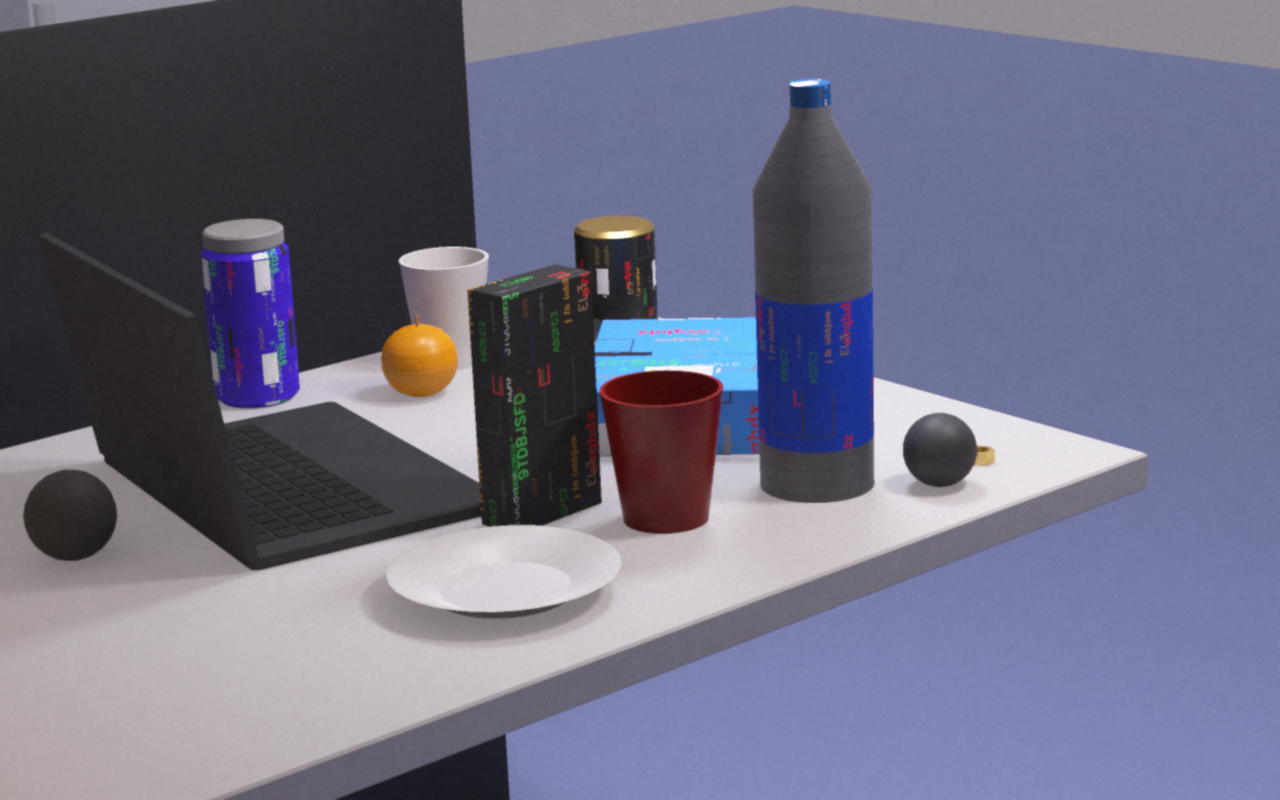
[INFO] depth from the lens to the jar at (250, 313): 2.1 m
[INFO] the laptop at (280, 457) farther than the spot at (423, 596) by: 0.3 m
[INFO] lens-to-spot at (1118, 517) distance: 3.6 m
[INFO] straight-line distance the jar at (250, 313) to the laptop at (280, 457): 0.2 m
